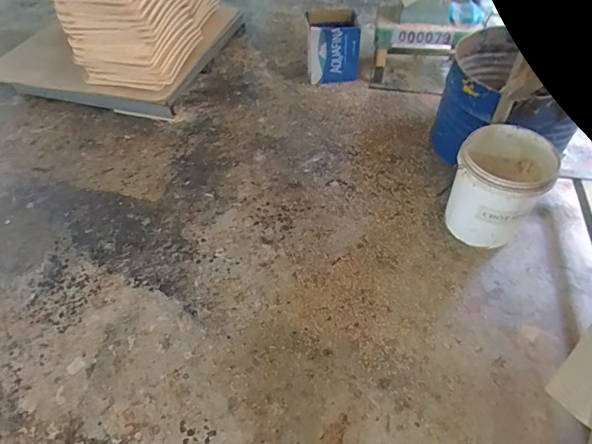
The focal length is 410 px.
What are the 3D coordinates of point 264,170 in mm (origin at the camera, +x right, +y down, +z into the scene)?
(-148, -243, 1943)

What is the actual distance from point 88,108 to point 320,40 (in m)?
1.271

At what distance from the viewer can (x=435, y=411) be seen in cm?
122.0

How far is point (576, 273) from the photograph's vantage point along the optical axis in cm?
148.0

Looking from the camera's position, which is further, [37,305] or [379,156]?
[379,156]

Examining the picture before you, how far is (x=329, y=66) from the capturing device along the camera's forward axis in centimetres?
231.8

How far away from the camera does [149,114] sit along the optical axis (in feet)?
7.067

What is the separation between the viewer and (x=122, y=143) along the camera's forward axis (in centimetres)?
201.1

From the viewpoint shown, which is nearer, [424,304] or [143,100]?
[424,304]

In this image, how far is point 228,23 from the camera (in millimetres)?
2606

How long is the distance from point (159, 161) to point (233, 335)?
100.9cm

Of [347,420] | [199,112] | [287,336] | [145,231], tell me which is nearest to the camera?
[347,420]

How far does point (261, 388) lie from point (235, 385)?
0.082 m

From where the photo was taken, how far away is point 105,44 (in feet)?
5.951

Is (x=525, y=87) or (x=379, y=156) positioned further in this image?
(x=379, y=156)

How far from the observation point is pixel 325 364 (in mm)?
1322

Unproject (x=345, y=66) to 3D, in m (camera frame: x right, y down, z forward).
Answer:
(0.287, -0.894, 2.369)

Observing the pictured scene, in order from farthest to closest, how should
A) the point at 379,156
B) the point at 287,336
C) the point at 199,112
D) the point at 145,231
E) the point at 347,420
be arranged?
the point at 199,112, the point at 379,156, the point at 145,231, the point at 287,336, the point at 347,420

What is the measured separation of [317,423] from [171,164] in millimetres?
1328

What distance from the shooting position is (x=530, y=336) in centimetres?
134.1

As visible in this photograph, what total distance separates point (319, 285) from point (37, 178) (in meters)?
1.382

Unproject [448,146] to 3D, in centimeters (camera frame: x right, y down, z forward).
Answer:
(69.8, -34.5, 188.4)

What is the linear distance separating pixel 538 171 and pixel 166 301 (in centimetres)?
144.4
